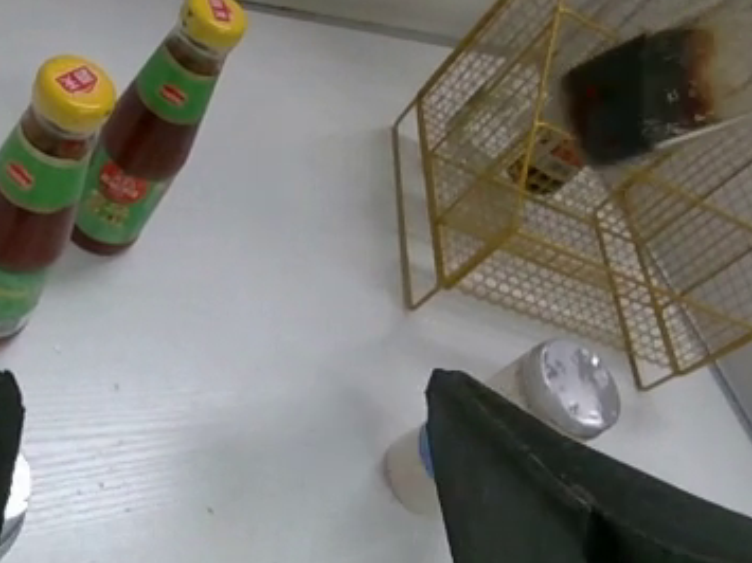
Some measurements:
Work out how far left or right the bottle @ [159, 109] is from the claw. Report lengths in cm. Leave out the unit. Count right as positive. -4
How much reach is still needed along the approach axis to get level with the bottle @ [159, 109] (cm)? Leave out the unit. 27
